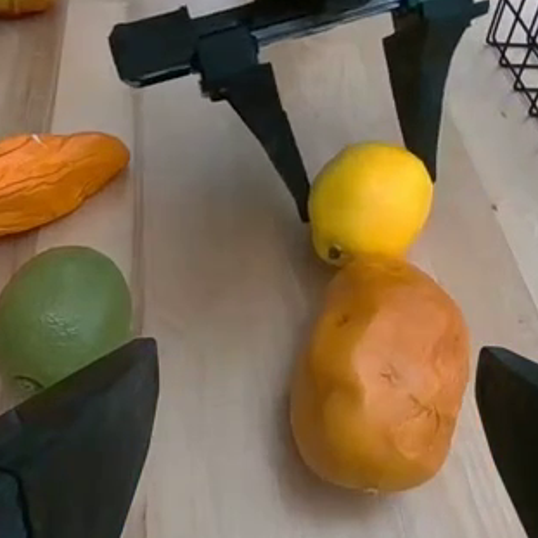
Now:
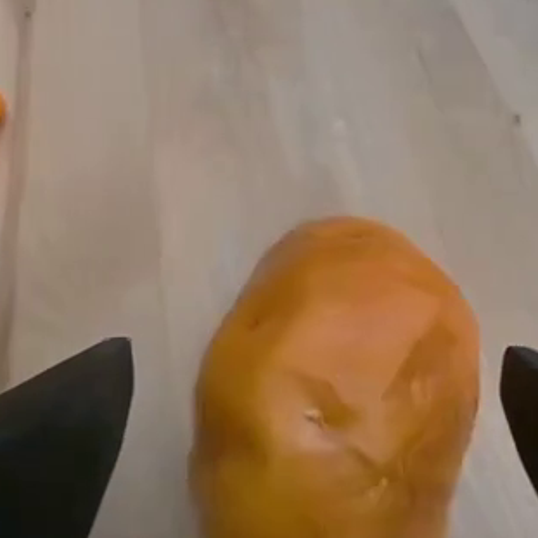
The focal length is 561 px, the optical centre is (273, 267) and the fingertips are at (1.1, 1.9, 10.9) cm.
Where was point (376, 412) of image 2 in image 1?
[419, 374]
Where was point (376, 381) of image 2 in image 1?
[418, 357]
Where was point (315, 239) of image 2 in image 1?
[372, 270]
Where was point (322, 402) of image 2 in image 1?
[390, 367]
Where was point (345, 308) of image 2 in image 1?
[398, 314]
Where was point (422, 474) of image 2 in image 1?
[444, 411]
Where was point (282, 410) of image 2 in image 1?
[366, 371]
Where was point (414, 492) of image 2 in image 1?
[439, 420]
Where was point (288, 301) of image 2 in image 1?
[364, 309]
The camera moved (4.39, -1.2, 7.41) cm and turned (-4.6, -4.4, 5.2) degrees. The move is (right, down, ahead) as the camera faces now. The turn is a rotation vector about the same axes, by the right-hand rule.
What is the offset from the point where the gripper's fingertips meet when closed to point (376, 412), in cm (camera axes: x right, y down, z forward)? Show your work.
Match in image 1: (419, 374)
Lens distortion: small
Without the rotation = (419, 374) rotated by (4.6, 4.4, -5.2) degrees = (471, 314)
Disparity in y = 314 - 412 = -98 px
Pixels from centre = 314 - 267 = 47 px
Depth = (focal length * move down - pixels from centre * move ahead) / disparity = (561 * (-1.2) - 47 * 7.41) / (-98) = (-673.2 - 348.27) / (-98) = -1021.47 / (-98) = 10.4 cm
Right of the camera = (x - centre x) * depth / focal length = (376 - 273) * 10.4 / 561 = 1.9 cm
Down from the camera = (y - centre y) * depth / focal length = (412 - 267) * 10.4 / 561 = 2.7 cm
Offset = (right, down, depth) - fingertips = (1.9, 2.7, 10.4) - (1.1, 1.9, 10.9) = (0.8, 0.8, -0.5) cm
Is that point where the fingertips would close? yes
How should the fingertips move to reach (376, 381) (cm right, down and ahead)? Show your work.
Match in image 1: (418, 357)
Lens distortion: small
Without the rotation = (418, 357) rotated by (4.6, 4.4, -5.2) degrees = (469, 297)
Disparity in x = 469 - 376 = 93 px
Pixels from centre = 469 - 273 = 196 px
Depth = (focal length * move right - pixels from centre * move ahead) / disparity = (561 * 4.39 - 196 * 7.41) / 93 = (2462.79 - 1452.36) / 93 = 1010.43 / 93 = 10.9 cm
Right of the camera = (x - centre x) * depth / focal length = (376 - 273) * 10.9 / 561 = 2.0 cm
Down from the camera = (y - centre y) * depth / focal length = (381 - 267) * 10.9 / 561 = 2.2 cm
Offset = (right, down, depth) - fingertips = (2.0, 2.2, 10.9) - (1.1, 1.9, 10.9) = (0.9, 0.3, 0.0) cm
Is that point where the fingertips would close? yes
